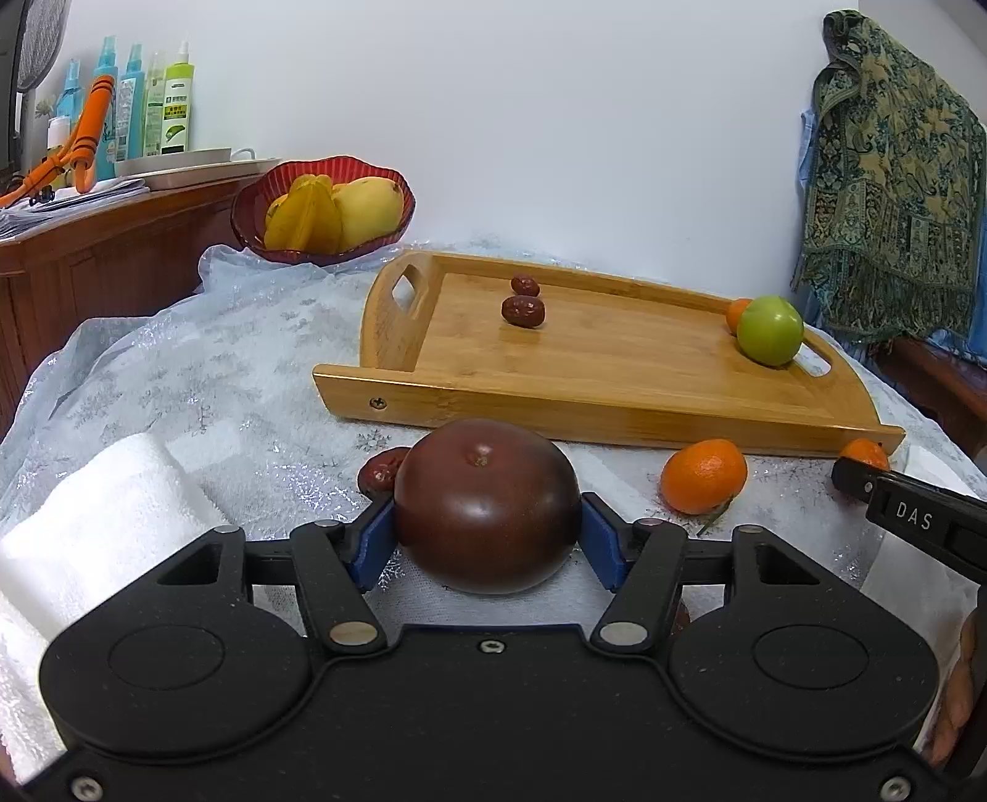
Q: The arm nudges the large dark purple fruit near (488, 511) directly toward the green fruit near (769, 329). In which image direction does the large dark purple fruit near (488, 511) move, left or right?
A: Right
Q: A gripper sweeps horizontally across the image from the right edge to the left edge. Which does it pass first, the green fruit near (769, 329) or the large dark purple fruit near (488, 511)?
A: The green fruit
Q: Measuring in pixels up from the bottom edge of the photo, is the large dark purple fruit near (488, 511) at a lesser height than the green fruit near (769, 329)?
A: Yes
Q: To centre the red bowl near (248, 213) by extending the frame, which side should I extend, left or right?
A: Left
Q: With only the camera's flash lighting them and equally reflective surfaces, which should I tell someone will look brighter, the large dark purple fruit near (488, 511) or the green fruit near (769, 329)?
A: The large dark purple fruit
